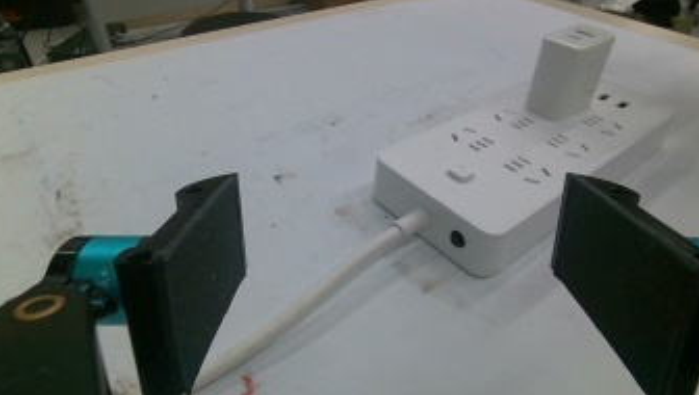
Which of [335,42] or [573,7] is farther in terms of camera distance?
[573,7]

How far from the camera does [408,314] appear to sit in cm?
20.6

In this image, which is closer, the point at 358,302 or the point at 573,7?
the point at 358,302

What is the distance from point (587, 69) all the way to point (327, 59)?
9.28 inches

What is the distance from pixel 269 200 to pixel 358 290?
8.4 centimetres

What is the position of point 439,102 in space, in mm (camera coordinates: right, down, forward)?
(74, -77, 367)

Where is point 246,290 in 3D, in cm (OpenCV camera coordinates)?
(-4.9, 4.4, 21.6)

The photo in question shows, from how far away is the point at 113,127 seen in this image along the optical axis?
327 mm

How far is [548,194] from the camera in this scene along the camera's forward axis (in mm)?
229

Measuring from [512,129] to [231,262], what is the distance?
0.226 metres

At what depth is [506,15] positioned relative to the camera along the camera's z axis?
55.3cm

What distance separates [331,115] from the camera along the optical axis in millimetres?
346

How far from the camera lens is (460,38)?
0.484 meters

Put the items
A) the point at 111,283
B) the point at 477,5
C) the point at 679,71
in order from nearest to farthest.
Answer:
the point at 111,283 < the point at 679,71 < the point at 477,5

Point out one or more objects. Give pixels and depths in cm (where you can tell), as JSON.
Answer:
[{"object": "power strip", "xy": [525, 169], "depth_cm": 24.5}, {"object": "cord", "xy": [335, 287]}]

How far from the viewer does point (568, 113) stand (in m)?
0.292

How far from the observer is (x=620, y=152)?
26.2 centimetres

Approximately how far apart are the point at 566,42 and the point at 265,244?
8.32 inches
